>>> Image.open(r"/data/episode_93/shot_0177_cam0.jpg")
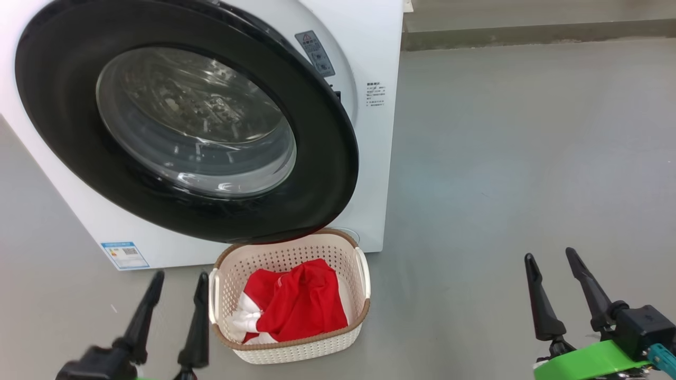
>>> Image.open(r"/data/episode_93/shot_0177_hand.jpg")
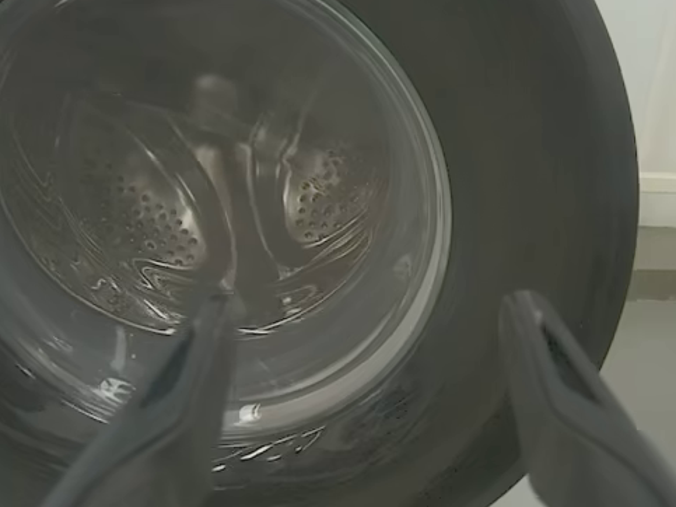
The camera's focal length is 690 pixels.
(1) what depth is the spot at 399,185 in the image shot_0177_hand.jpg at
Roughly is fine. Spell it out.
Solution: Forty-three centimetres
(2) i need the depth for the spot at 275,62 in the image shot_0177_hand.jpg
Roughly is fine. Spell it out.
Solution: Forty-one centimetres
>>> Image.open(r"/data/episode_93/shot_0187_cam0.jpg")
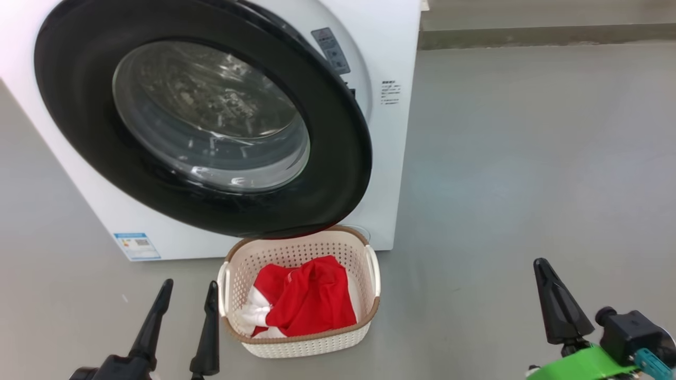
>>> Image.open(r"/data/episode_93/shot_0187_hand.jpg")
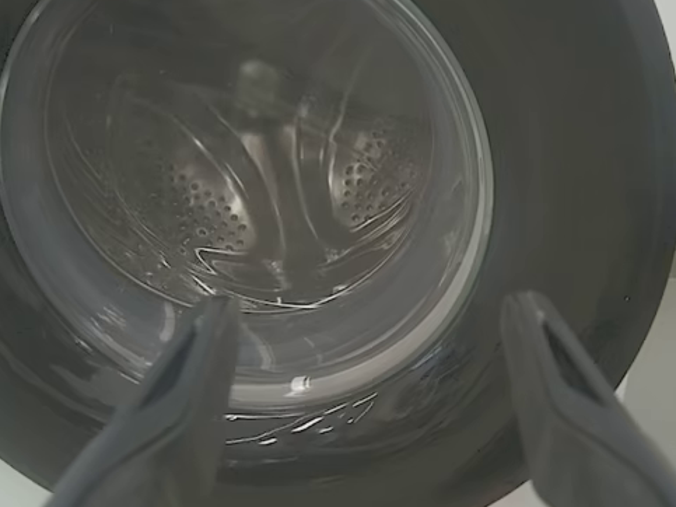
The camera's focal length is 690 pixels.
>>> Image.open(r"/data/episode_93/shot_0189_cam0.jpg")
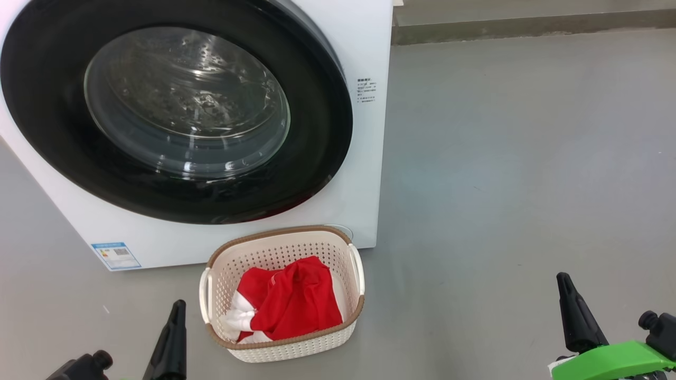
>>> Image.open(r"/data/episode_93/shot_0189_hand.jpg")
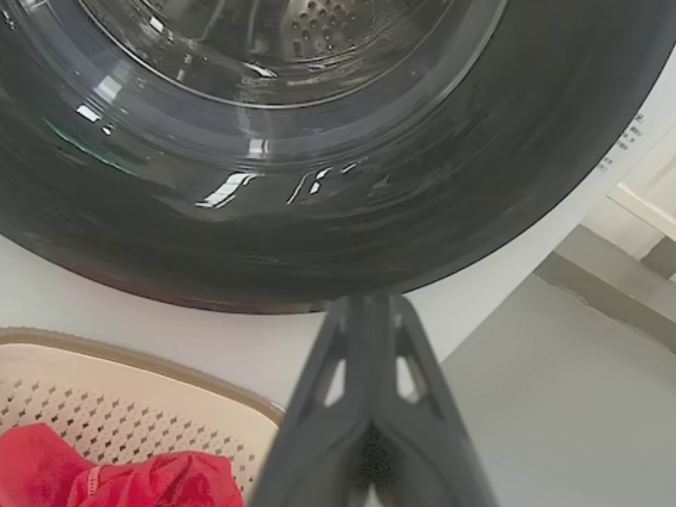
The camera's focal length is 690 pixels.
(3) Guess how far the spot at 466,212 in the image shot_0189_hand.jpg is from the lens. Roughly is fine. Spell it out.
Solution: Forty-three centimetres
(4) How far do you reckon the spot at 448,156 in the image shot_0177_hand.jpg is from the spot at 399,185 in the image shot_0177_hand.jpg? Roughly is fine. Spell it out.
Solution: Seven centimetres
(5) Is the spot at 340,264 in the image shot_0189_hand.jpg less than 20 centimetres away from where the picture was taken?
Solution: No
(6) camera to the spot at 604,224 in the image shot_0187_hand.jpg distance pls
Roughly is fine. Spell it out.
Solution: Thirty-five centimetres
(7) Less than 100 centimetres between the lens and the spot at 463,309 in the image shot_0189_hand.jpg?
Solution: Yes
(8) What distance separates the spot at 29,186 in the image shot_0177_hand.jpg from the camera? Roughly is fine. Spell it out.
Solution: Forty-four centimetres
